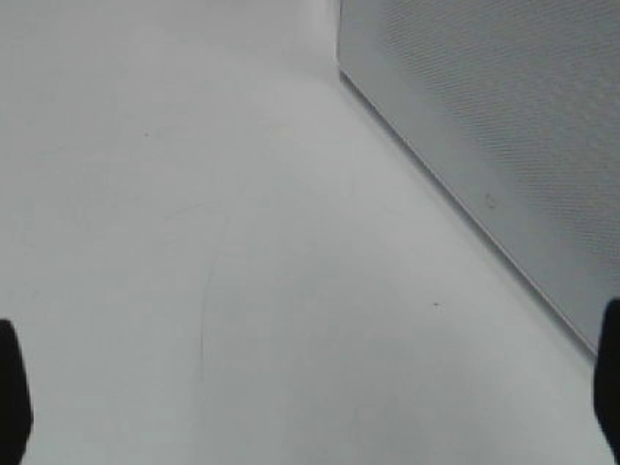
Input: whether point (31, 78) is farther from the viewer than point (151, 424)
Output: yes
Input: point (227, 122) vs point (534, 207), which is further away
Output: point (227, 122)
Input: What distance is there between point (31, 78) and point (151, 424)?
Output: 29.6 centimetres
